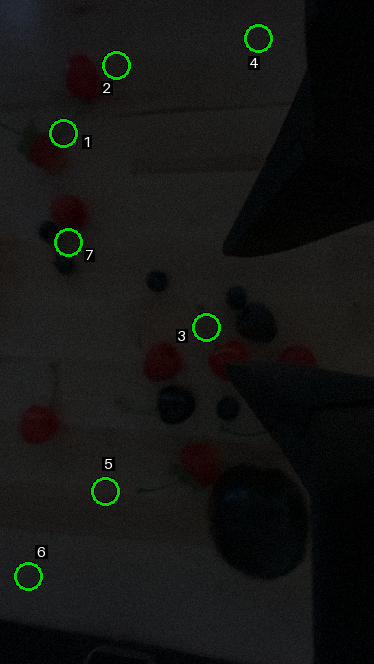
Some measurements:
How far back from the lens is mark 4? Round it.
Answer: Depth: 23 cm.
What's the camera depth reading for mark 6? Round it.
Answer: About 24 cm.
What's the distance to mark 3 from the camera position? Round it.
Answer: Looks like 23 cm.
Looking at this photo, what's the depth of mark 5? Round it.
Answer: Roughly 23 cm from the viewpoint.
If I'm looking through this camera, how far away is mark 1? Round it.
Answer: The depth is 25 cm.
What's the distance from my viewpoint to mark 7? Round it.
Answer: The camera is 24 cm from mark 7.
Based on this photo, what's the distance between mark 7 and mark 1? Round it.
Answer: Roughly 8 cm in a straight line.
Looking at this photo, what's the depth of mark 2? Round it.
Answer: Mark 2 sits about 24 cm away.
